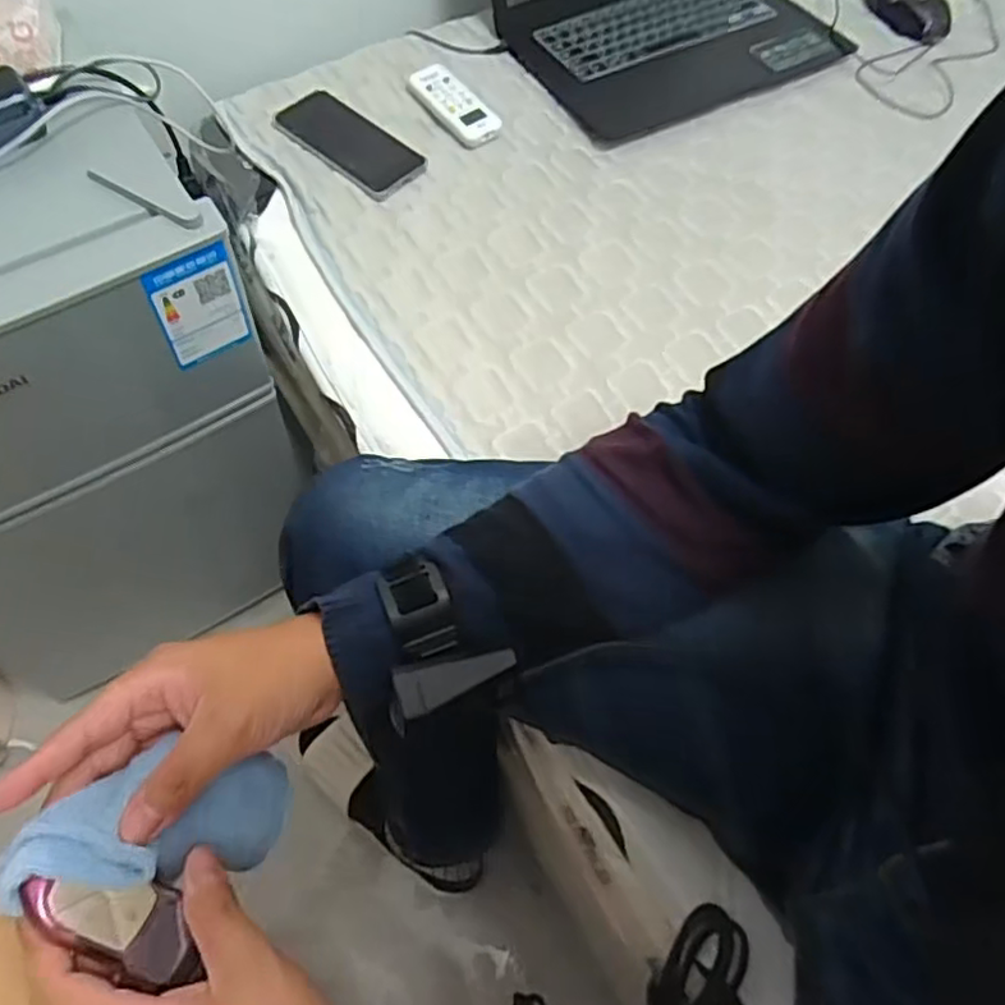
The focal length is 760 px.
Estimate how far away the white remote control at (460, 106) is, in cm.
83.3
